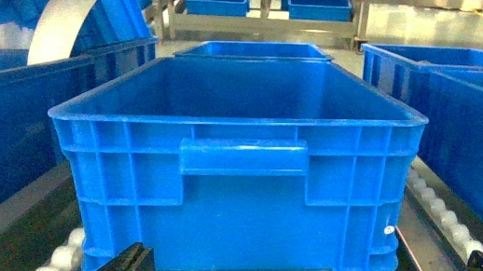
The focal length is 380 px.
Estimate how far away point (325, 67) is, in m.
0.704
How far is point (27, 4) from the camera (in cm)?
69.1
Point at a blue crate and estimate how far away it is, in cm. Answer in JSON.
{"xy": [235, 155], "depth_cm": 29.9}
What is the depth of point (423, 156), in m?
0.693
